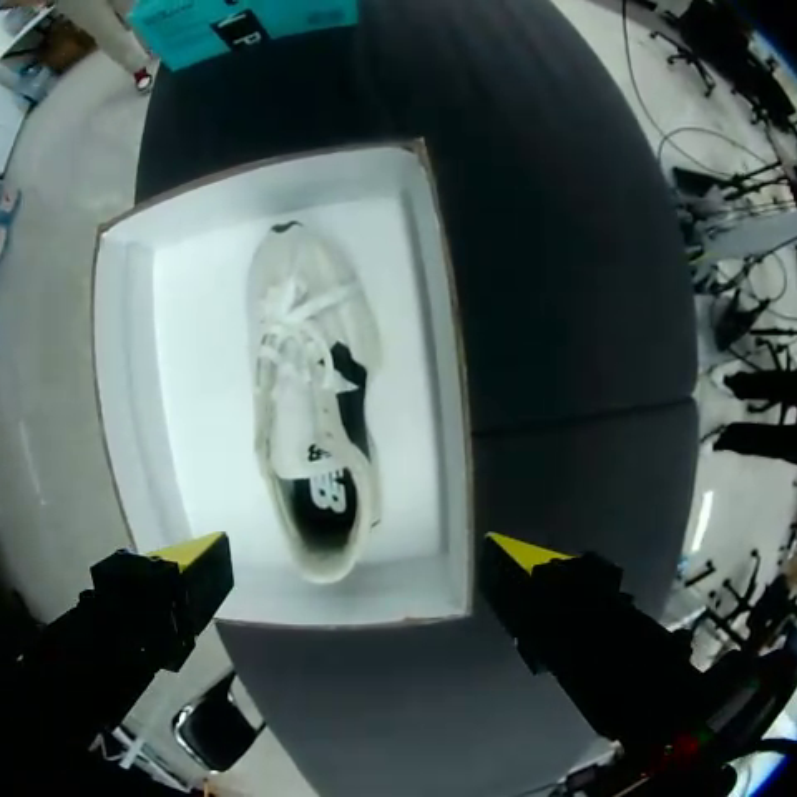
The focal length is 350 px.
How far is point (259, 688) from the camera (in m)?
0.394
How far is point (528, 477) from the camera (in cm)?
32.8
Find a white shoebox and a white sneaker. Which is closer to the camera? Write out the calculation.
White shoebox: at (171, 356), depth ≈ 33.1 cm
White sneaker: at (316, 347), depth ≈ 24.2 cm
Depths: 24.2 < 33.1
Closer: white sneaker
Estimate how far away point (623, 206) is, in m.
0.280
